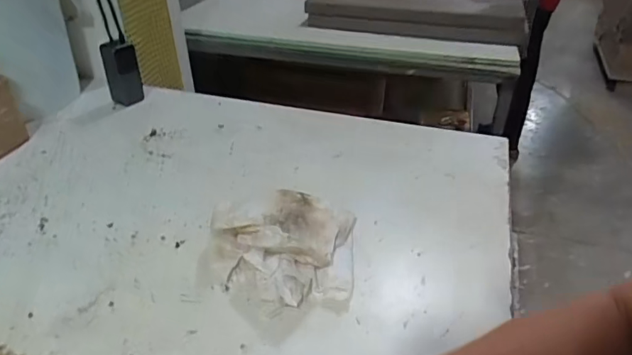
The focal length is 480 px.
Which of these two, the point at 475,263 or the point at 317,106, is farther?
the point at 317,106

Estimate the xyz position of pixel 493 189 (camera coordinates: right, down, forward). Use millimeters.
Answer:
(302, 21, 822)

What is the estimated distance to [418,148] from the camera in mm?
927

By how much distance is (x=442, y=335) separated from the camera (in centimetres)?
56.6

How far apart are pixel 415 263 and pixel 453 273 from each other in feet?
0.172

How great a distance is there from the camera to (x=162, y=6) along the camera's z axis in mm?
1233

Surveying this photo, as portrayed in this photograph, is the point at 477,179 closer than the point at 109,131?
Yes

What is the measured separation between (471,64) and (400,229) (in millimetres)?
1024

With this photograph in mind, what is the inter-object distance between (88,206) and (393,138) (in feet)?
1.843

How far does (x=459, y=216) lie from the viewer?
0.759m

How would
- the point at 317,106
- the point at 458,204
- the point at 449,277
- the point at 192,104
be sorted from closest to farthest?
1. the point at 449,277
2. the point at 458,204
3. the point at 192,104
4. the point at 317,106

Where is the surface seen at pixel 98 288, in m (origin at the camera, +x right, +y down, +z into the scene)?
(-0.282, 0.144, 0.624)

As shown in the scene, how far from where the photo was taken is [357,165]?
882 mm

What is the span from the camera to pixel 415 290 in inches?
24.83

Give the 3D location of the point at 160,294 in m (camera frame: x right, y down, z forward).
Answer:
(-0.200, 0.150, 0.619)

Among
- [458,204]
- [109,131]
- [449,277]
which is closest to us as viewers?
[449,277]

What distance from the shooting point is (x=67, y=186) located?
31.21 inches

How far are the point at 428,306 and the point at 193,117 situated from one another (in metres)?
0.636

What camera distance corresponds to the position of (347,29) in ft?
5.659

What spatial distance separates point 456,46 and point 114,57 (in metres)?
1.095

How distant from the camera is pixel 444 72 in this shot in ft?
5.177

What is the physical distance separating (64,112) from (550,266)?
1.929 m

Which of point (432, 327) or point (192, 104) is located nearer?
point (432, 327)
